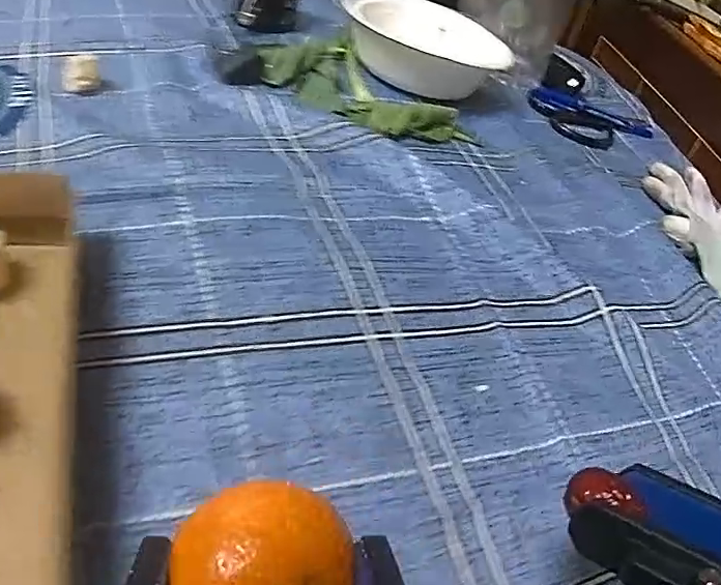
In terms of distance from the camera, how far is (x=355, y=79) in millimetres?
480

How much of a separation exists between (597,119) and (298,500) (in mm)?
589

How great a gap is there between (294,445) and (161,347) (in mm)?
69

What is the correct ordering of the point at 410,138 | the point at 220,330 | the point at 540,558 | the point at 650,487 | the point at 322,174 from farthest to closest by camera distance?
the point at 410,138 > the point at 322,174 > the point at 220,330 > the point at 540,558 > the point at 650,487

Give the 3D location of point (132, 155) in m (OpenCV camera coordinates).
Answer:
(-0.124, -0.079, 0.333)

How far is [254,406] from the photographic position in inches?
9.69

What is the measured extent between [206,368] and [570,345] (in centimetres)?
19.7

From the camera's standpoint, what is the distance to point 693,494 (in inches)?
7.09

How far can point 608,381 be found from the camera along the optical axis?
1.073ft

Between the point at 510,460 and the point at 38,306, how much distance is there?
0.702ft

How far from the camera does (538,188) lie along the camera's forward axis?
0.45 meters

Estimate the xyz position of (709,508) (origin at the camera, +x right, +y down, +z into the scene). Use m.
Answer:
(0.114, 0.063, 0.173)

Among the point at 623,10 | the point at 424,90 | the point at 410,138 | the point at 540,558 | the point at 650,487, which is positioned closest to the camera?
the point at 650,487

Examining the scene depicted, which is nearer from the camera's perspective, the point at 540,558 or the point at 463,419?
the point at 540,558

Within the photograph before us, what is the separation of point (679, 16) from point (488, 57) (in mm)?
661

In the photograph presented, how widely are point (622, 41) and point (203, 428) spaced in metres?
1.12

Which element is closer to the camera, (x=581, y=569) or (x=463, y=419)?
(x=581, y=569)

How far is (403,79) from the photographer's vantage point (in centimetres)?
48.5

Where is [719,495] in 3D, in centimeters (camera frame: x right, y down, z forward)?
(19.9, 9.9, 29.4)

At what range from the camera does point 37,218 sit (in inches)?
10.30

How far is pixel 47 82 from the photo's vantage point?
1.256 feet

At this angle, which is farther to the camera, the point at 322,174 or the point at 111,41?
the point at 111,41

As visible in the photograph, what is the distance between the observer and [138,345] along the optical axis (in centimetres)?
25.0
